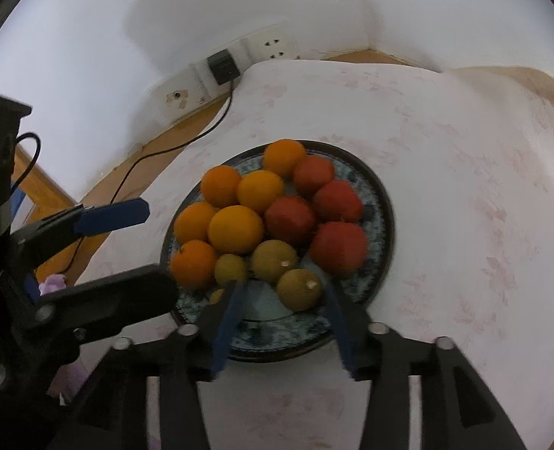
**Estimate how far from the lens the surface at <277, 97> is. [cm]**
~27.5 centimeters

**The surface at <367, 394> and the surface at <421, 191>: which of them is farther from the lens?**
The surface at <421, 191>

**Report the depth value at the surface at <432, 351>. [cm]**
~5.8 centimeters

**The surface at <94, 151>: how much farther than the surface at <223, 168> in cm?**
~17.5 centimeters

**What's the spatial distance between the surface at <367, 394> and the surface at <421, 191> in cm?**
~14.3 centimeters

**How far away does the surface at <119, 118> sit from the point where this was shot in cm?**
~33.2 centimeters

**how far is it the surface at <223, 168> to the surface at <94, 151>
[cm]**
~39.8 centimeters

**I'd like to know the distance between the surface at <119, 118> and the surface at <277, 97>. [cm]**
~30.9 centimeters

